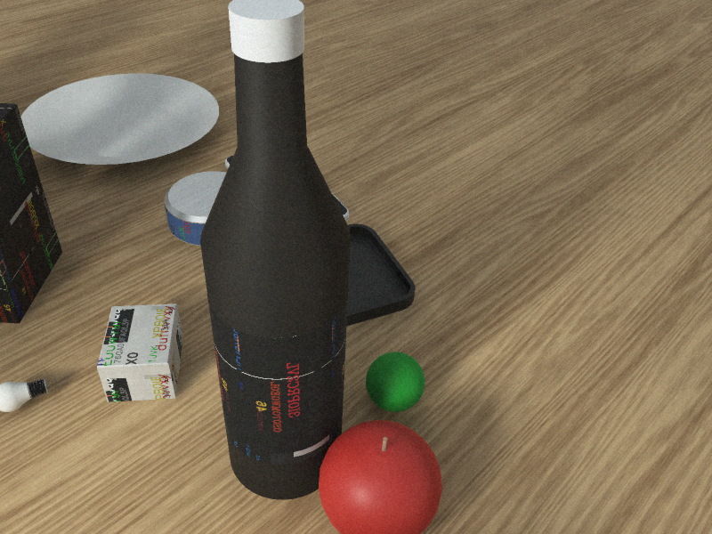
### Compute the depth of the ball @ (395, 382) in camera coordinates.
A: 94.4 centimeters
B: 46.2 centimeters
B: 46.2 centimeters

### Identify the one closer to the camera: the spot at (702, 472) or the bottle @ (276, 268).
A: the spot at (702, 472)
B: the bottle @ (276, 268)
B: the bottle @ (276, 268)

### Based on this photo, what's the distance between the spot at (645, 287) and the bulb @ (20, 393)?
A: 8.4 centimeters
B: 52.3 centimeters
C: 28.4 centimeters
D: 15.4 centimeters
B: 52.3 centimeters

### The spot at (466, 283) and the bulb @ (20, 393): which one is nearer to the camera?
A: the spot at (466, 283)
B: the bulb @ (20, 393)
B: the bulb @ (20, 393)

### Distance between the bottle @ (276, 268) and the spot at (349, 522) please
A: 16.1 centimeters
B: 9.6 centimeters
A: 16.1 centimeters

